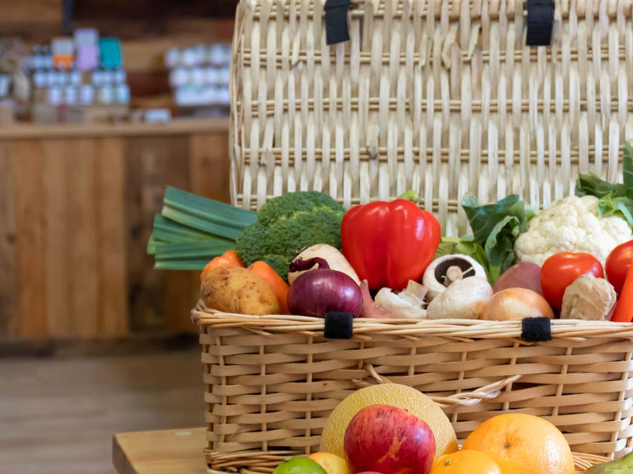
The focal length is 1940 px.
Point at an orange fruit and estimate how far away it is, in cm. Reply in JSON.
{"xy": [524, 450], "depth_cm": 170.6}
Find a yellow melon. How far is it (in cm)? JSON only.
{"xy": [395, 401], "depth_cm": 173.9}
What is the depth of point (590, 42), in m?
2.271
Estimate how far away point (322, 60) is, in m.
2.295
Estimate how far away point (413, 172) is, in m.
2.319
